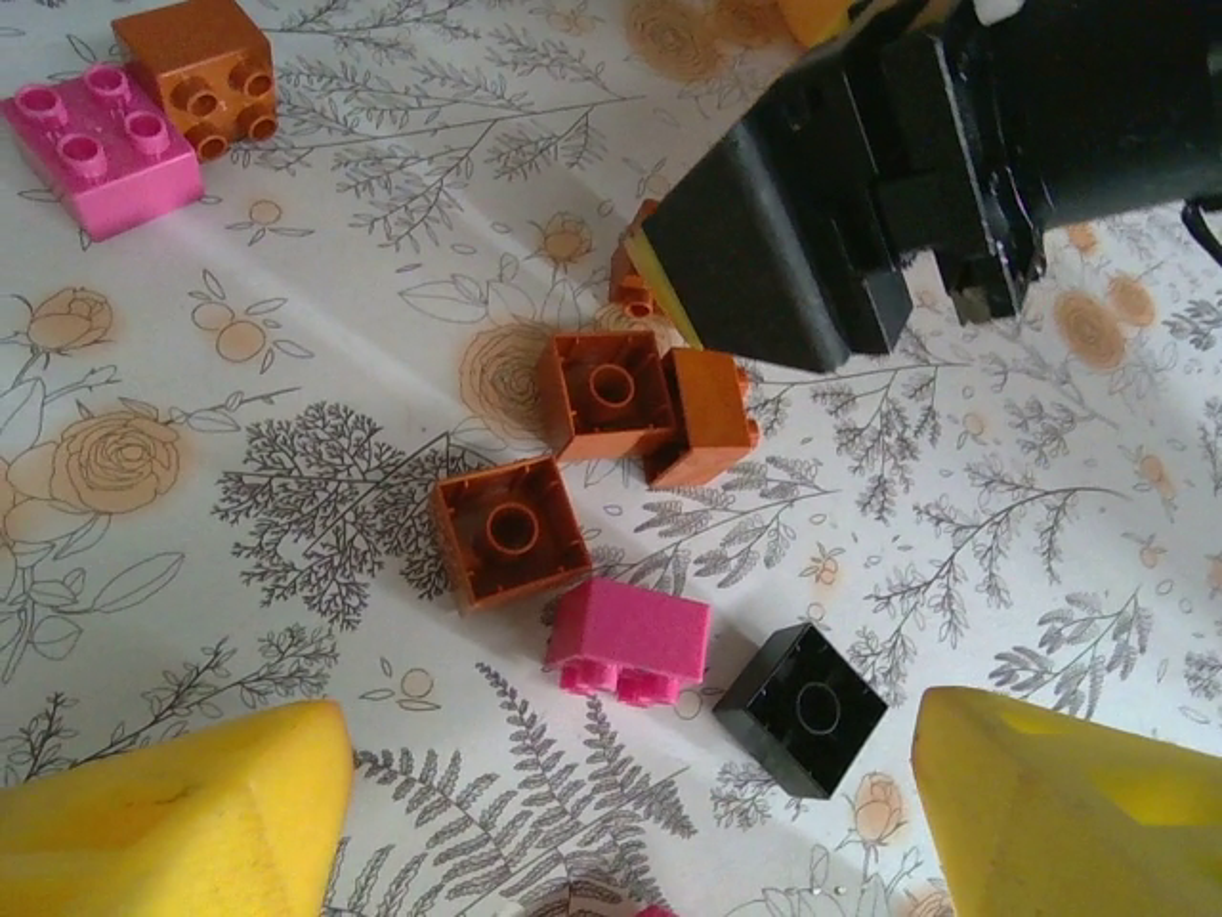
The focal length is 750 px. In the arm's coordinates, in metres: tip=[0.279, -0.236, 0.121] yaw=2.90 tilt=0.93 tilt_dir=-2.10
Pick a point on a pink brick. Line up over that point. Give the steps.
Pink brick: at (96, 138)
Where the gripper would land: (483, 763)
Gap right in the image ~ -0.108 m
Gap up in the image ~ 0.139 m
Image right, in the arm's axes = (cos(yaw), sin(yaw)) = (cos(2.90), sin(2.90)) = (-0.971, 0.239)
Image up, in the arm's axes = (-sin(yaw), cos(yaw)) = (-0.239, -0.971)
Move = gap right * image right + gap up * image up = -0.108 * (-0.971, 0.239) + 0.139 * (-0.239, -0.971) = (0.072, -0.161) m
Target = tip + move = (0.279, -0.236) + (0.072, -0.161) = (0.351, -0.397) m
Length of the move = sqrt(0.072**2 + (-0.161)**2) = 0.176 m
Lined up to begin with (within 0.02 m)? 0.176 >= 0.02, so no
